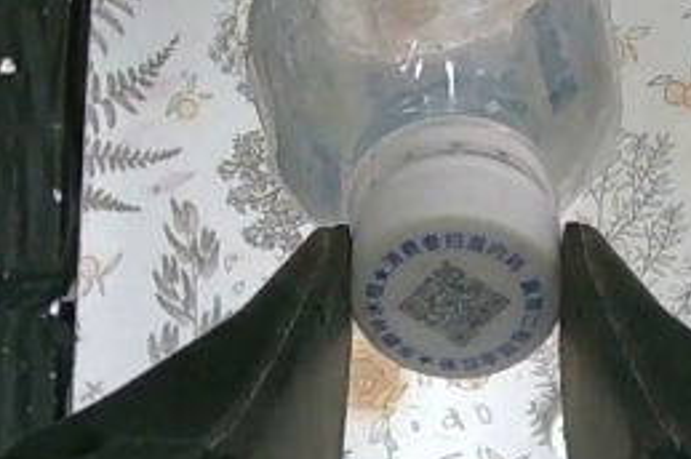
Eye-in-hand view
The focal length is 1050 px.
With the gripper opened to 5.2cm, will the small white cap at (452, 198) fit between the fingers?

Yes.

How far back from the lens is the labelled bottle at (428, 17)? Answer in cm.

17.1cm.

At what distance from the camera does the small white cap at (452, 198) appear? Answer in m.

0.139m.

